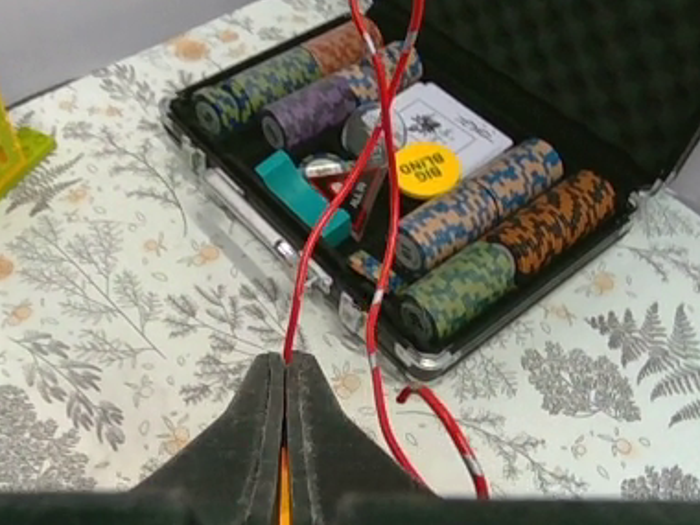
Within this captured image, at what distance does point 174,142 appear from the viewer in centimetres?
56.9

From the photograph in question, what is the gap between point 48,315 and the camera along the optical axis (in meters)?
0.462

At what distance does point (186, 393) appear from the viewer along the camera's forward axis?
43.5cm

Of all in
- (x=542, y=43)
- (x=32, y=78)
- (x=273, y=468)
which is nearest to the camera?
(x=273, y=468)

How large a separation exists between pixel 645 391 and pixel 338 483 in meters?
0.422

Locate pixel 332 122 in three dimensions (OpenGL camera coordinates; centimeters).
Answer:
(-1.4, 10.5, -55.0)

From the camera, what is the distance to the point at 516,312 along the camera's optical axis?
45.6 centimetres

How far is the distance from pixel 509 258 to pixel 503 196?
52mm

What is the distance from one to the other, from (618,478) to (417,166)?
9.49 inches

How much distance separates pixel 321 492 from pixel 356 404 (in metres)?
0.366

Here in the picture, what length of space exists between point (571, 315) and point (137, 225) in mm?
307

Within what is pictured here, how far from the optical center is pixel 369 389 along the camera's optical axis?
44.6 centimetres

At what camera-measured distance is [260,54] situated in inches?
23.01

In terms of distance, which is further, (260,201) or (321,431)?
(260,201)

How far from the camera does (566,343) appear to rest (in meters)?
0.476

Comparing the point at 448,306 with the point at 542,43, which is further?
the point at 542,43

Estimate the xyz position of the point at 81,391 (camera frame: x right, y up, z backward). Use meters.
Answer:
(-0.164, -0.079, -0.430)

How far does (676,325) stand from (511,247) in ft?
0.418

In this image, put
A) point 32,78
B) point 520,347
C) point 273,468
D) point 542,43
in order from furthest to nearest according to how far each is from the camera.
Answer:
point 32,78 > point 542,43 > point 520,347 > point 273,468

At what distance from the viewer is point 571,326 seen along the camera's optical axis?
485 millimetres

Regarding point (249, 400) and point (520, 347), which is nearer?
point (249, 400)

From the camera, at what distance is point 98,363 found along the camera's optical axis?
1.453ft

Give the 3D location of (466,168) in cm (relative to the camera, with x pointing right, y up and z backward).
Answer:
(8.3, 6.7, -52.8)
